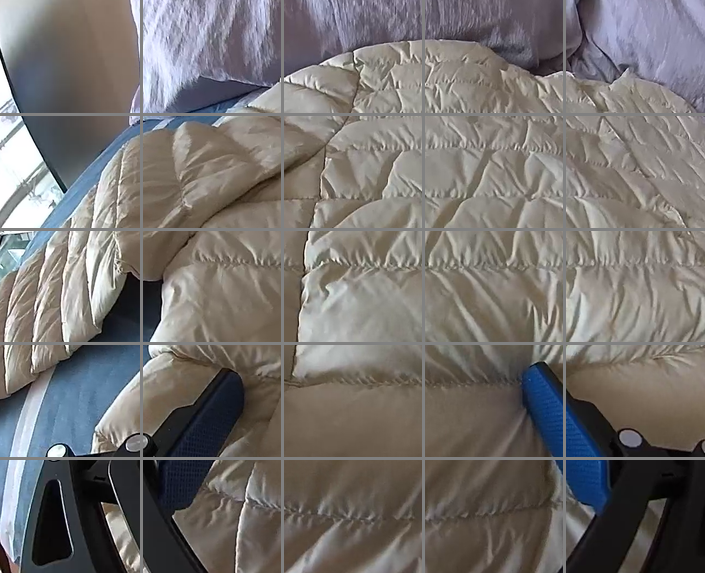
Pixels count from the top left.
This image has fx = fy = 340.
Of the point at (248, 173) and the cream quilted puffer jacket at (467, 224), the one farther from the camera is the point at (248, 173).
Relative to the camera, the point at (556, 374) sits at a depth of 8.8cm.
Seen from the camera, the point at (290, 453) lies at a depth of 9.1cm.
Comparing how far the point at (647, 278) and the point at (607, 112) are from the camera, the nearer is the point at (647, 278).
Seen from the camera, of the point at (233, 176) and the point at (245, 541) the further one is the point at (233, 176).
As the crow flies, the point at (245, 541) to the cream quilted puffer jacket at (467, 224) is 14.1cm.
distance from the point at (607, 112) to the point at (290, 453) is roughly 31.2cm
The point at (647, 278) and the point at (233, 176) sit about 20.6cm from each other.
